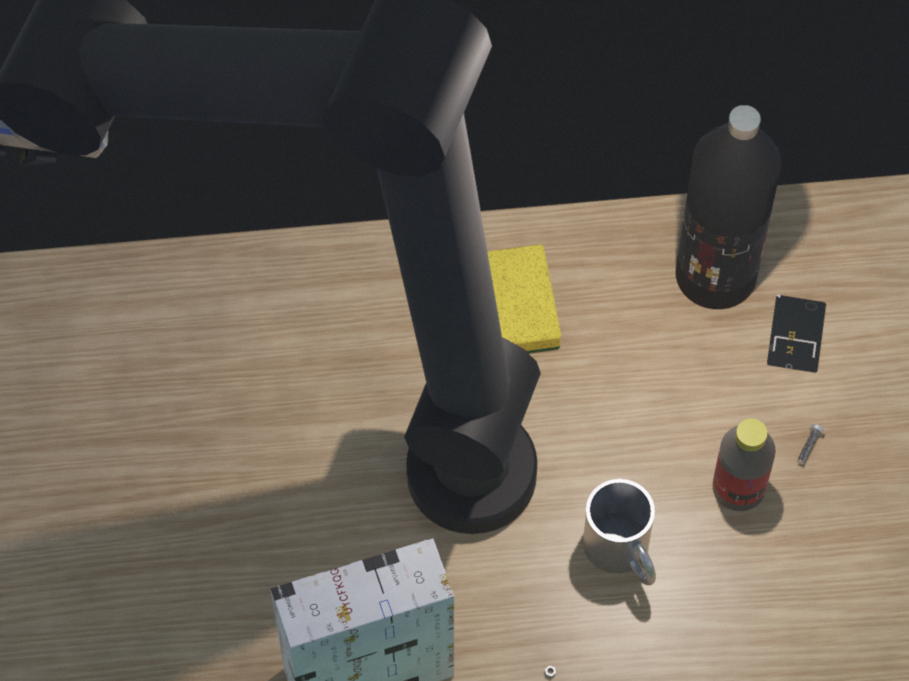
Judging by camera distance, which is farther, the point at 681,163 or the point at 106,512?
the point at 681,163

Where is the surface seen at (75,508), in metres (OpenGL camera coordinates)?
(-0.389, -0.173, -2.674)

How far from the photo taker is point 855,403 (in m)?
2.73

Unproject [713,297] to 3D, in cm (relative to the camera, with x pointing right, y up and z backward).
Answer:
(27.4, 4.6, -275.9)

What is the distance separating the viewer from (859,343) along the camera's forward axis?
2.76 m

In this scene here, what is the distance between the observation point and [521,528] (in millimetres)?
2664

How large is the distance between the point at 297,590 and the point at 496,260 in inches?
20.60

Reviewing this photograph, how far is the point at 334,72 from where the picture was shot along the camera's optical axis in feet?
6.75

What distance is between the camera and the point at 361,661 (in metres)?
2.47

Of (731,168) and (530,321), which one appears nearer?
(731,168)

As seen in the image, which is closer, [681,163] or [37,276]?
[37,276]

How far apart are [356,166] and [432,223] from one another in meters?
1.55

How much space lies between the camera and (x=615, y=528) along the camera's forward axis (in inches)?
104.73

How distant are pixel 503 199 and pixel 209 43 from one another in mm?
1601

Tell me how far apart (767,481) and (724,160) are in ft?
1.10

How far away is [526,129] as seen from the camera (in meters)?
3.75

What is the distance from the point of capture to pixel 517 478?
2.65 m
